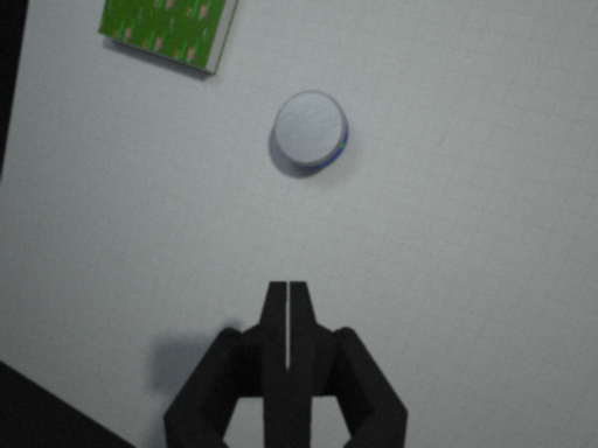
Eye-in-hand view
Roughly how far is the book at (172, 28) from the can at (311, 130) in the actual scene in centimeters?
Measured in 3D, the distance from the book at (172, 28) to the can at (311, 130) is 23.6 cm.

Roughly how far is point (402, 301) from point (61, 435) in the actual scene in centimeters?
Measured in 3D, the distance from point (402, 301) to point (61, 435) is 188.7 cm.

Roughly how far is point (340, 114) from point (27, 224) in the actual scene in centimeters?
Measured in 3D, the distance from point (340, 114) to point (27, 224) is 56.0 cm.

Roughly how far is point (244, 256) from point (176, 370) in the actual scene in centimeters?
Measured in 3D, the distance from point (244, 256) to point (176, 370) is 21.4 cm.

